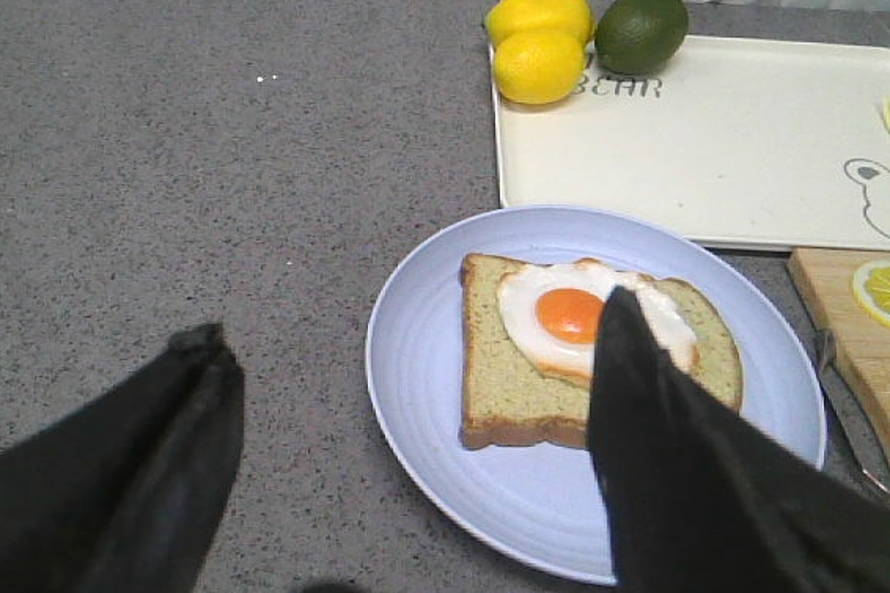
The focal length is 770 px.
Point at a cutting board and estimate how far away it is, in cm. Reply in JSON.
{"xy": [889, 367], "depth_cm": 40.9}
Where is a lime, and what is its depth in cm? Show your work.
Location: (643, 29)
Endpoints: (612, 3), (668, 59)
Size in the image = sqrt((668 - 612)**2 + (59 - 3)**2) = 79 px
True size ~ 6.3 cm
Depth = focal length * true size / size in the image = 770 * 6.3 / 79 = 61.4 cm
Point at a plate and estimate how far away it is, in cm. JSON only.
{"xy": [529, 500], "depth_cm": 35.7}
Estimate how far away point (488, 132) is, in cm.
57.8
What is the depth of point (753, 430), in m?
0.085
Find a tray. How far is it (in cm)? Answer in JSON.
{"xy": [755, 143], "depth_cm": 58.1}
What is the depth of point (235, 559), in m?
0.333
